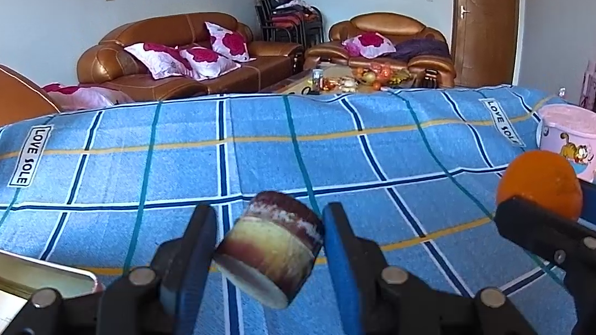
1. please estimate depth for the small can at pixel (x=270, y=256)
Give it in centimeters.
It's 9.9 centimeters away.
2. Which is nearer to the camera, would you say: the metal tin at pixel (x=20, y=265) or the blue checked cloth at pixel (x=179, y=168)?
The metal tin is closer.
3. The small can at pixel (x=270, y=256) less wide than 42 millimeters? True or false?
true
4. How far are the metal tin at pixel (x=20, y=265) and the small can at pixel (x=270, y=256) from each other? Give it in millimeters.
Straight line: 174 millimeters.
